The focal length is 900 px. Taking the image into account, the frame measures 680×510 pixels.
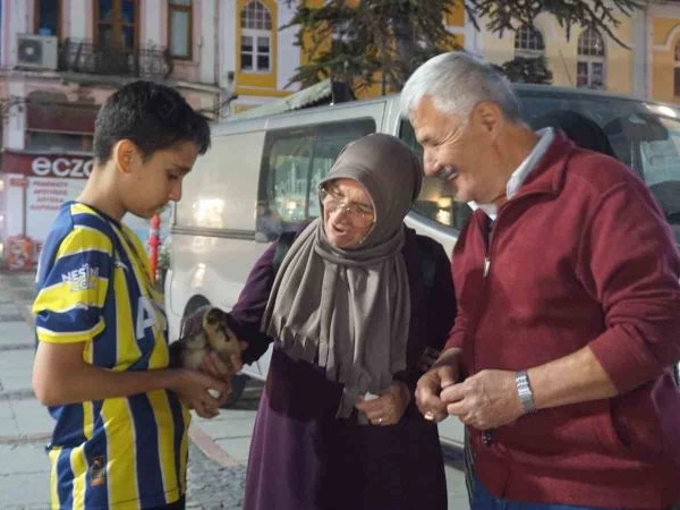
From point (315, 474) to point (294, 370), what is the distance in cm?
27

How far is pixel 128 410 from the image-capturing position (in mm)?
2098

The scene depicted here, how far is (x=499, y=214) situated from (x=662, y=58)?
2861cm

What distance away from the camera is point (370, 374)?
7.38 ft

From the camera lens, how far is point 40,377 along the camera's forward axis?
197cm

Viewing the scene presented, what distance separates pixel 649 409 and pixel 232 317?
1158 mm

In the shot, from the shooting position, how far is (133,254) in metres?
2.13

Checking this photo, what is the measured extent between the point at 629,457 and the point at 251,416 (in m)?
5.09

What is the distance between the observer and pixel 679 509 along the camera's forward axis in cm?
283

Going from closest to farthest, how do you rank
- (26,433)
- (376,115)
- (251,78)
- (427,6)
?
1. (376,115)
2. (26,433)
3. (427,6)
4. (251,78)

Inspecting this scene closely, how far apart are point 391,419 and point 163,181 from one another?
81 centimetres

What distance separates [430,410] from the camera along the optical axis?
78.9 inches

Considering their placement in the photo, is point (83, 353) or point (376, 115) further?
point (376, 115)

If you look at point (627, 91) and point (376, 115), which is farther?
point (627, 91)

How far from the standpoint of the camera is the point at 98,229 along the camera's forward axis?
202 centimetres

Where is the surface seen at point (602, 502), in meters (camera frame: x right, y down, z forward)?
(0.54, 0.51, 1.83)

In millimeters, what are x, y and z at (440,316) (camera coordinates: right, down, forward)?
(269, 165, 2408)

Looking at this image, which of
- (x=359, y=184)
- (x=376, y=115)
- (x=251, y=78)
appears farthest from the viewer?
(x=251, y=78)

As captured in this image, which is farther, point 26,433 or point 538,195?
point 26,433

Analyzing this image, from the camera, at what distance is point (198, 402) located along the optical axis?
2.20 m

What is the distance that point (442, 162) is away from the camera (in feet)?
6.70

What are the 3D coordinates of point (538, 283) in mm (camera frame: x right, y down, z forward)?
(407, 59, 1833)

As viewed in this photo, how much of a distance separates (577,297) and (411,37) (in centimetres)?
925
